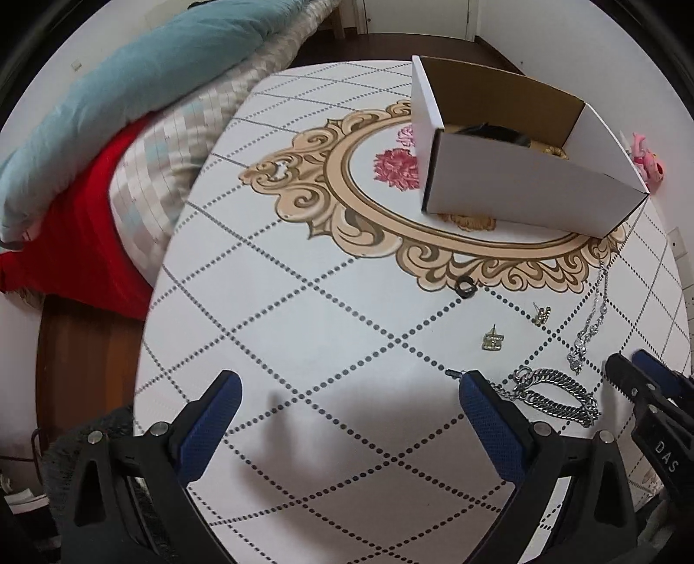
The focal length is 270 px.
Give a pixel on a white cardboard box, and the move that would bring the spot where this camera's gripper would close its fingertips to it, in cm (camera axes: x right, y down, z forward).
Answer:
[521,191], offset (10.5, -9.7, -0.3)

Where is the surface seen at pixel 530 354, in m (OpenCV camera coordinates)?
(0.108, 0.036, 0.130)

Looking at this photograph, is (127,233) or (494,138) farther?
(127,233)

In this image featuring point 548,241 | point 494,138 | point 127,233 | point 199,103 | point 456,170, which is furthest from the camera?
point 199,103

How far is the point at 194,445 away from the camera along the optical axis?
64mm

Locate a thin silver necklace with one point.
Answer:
(592, 323)

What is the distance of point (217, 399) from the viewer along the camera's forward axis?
0.086 meters

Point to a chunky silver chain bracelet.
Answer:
(555, 395)

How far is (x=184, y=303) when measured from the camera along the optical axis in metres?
0.165

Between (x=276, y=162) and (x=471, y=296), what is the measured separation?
0.184 meters

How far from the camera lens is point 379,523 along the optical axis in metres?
0.108

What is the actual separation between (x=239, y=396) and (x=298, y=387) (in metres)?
0.038

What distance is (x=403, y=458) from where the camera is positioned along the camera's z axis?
121 millimetres

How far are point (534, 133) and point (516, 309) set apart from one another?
0.617 feet

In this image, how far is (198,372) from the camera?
147mm

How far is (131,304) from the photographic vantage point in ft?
1.004

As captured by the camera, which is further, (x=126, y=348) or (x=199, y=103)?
(x=126, y=348)

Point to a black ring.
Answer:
(466, 287)

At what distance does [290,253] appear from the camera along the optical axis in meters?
0.168

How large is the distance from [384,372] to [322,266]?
7.3cm

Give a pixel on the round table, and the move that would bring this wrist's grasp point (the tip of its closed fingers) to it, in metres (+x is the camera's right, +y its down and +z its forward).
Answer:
(330, 330), offset (-0.010, -0.015, 0.018)

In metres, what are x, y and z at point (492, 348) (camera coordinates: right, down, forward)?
(0.082, 0.031, 0.134)
